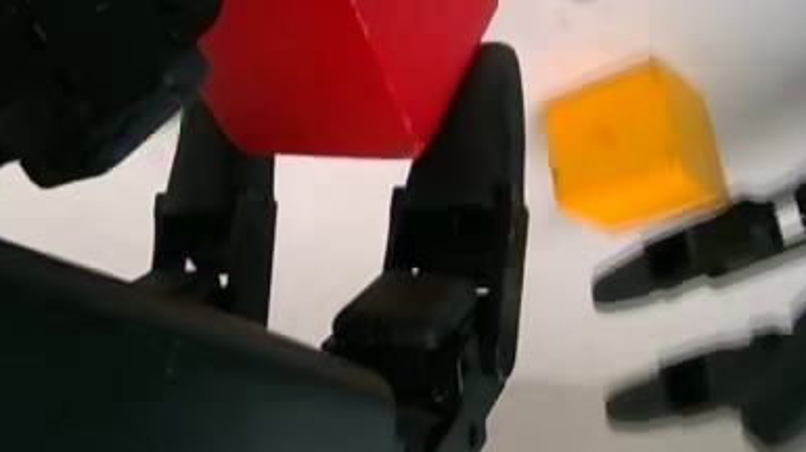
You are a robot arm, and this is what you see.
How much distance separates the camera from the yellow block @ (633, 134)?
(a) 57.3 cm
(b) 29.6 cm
b
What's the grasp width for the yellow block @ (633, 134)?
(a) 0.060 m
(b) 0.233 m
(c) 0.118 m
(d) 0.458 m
a
